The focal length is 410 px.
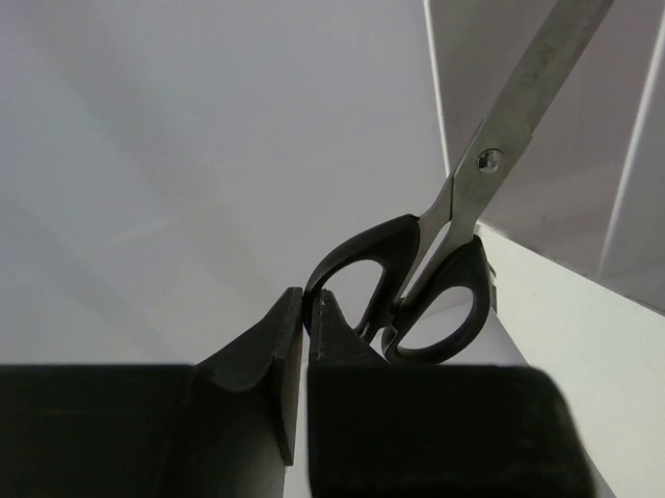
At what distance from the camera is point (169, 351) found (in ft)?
2.111

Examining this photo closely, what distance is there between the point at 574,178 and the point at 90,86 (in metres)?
0.406

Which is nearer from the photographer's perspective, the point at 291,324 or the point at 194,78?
the point at 291,324

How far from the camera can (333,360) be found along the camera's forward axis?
83mm

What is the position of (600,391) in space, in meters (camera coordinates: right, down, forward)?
(0.271, 0.137, 0.397)

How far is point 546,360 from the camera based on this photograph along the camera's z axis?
0.511 m

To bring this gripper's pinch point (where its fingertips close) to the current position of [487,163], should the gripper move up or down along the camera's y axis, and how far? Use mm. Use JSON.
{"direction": "up", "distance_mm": 44}

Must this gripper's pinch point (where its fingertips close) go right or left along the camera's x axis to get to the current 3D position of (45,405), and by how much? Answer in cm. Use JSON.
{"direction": "left", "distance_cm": 1.7}

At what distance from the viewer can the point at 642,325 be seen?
29.0 cm

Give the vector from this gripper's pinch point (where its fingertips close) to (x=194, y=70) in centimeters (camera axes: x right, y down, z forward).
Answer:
(-11.8, -19.1, 23.6)

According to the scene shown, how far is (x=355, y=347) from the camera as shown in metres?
0.090

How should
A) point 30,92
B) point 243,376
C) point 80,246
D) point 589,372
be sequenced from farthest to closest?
point 80,246 → point 589,372 → point 30,92 → point 243,376

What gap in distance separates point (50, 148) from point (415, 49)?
1.257 ft

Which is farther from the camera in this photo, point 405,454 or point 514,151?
point 514,151

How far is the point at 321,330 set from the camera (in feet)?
0.321

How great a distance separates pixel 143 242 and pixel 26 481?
0.515 meters

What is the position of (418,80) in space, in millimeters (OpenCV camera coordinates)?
(101, -187, 440)

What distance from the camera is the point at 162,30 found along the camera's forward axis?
358mm

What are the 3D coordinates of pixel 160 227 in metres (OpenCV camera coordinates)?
(-0.199, -0.030, 0.493)

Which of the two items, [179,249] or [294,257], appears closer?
[179,249]

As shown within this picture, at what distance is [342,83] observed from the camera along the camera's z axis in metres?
0.425

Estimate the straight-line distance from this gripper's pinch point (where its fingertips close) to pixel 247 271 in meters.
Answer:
0.432

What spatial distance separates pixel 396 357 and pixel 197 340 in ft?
1.799

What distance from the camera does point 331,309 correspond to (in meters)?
0.118

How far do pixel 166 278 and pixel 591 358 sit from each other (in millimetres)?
500

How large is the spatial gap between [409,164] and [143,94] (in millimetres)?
308

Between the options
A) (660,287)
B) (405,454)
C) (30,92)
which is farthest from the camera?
(30,92)
